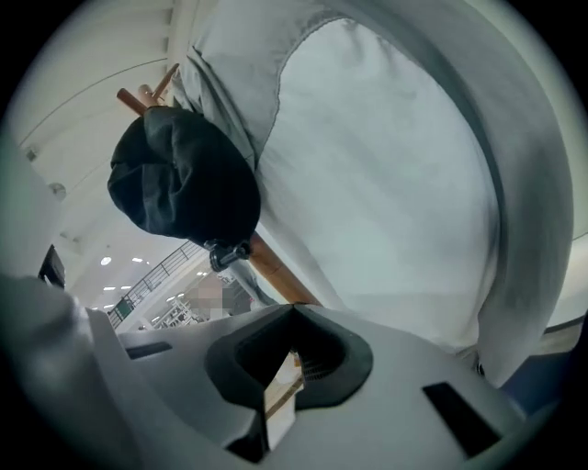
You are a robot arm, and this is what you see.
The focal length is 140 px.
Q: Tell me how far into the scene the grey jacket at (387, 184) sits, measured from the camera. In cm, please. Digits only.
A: 8.0
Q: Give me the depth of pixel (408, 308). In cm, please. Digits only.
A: 12.4
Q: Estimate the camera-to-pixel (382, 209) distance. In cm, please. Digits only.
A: 9.1
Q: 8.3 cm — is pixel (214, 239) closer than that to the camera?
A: no
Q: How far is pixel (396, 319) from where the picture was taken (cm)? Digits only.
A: 14.4
